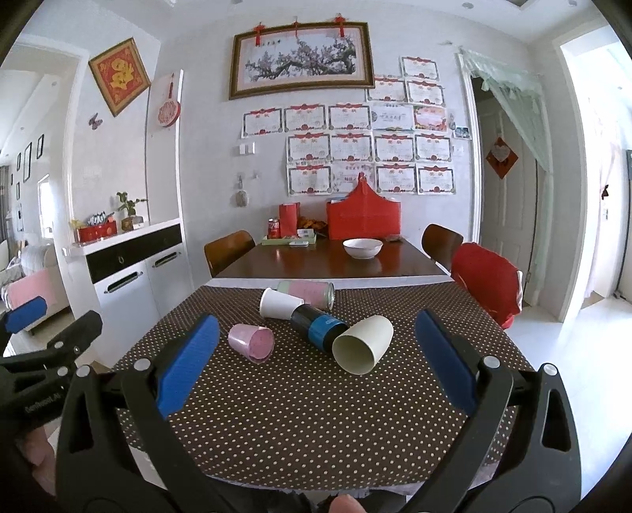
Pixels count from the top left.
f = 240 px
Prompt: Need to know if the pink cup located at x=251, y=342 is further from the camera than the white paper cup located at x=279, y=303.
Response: no

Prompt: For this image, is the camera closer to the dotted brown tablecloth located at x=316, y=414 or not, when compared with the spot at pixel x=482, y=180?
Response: yes

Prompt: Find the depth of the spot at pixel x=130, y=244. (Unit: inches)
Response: Maybe 42.4 in.

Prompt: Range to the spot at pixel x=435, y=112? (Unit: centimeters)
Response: The depth is 132.7 cm.

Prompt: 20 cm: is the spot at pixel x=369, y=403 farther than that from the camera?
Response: yes

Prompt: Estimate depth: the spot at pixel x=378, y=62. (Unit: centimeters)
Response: The depth is 127.5 cm.

